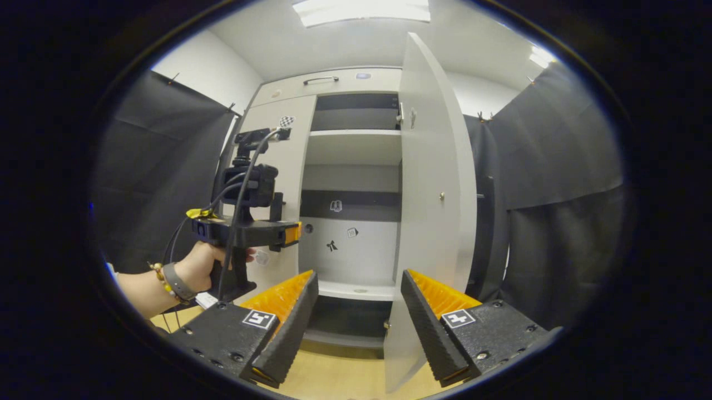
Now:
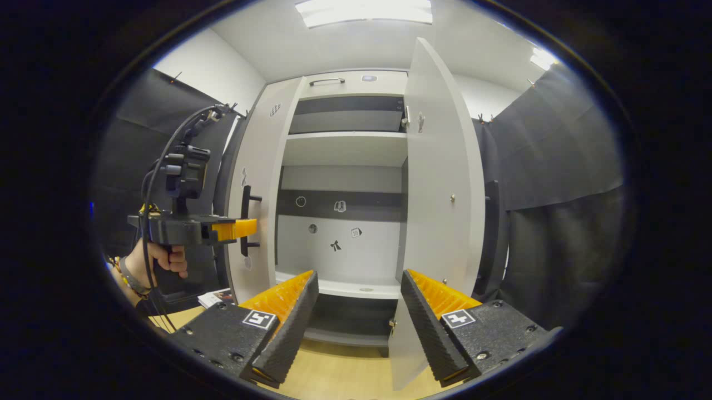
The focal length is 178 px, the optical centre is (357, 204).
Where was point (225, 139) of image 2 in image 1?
[223, 139]
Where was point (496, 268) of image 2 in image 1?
[493, 267]
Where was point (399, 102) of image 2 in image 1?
[394, 99]
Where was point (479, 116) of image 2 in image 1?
[479, 115]
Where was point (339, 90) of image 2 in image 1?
[333, 89]
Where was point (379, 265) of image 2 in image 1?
[375, 265]
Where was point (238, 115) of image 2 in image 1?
[236, 115]
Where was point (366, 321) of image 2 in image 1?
[362, 322]
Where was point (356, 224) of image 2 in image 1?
[353, 224]
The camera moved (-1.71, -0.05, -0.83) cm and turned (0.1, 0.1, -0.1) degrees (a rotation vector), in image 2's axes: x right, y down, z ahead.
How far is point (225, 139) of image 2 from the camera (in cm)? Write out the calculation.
Same point in image 1: (223, 139)
Lens distortion: too large to triangulate
Estimated depth ≈ 93.1 cm
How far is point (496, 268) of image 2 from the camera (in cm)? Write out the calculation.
Same point in image 1: (493, 267)
Lens distortion: too large to triangulate
Estimated depth ≈ 78.2 cm
